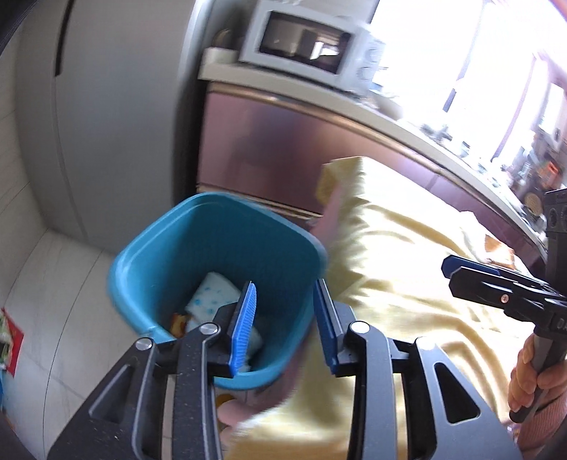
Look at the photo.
> So how far away from us is pixel [289, 410] in this picture?
A. 5 cm
B. 42 cm
C. 11 cm
D. 21 cm
C
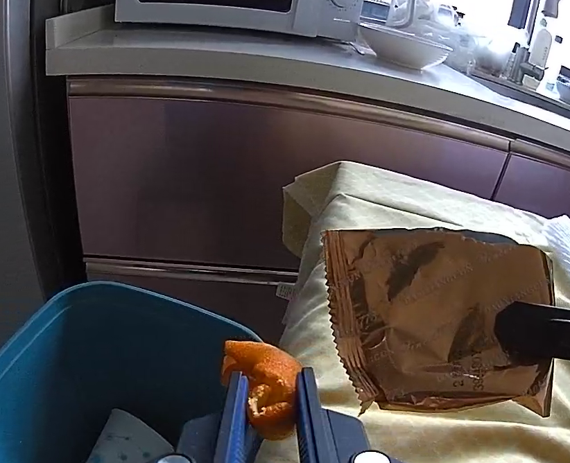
> So how far away from us is pixel [210, 110] in this picture?
A. 58 cm
B. 84 cm
A
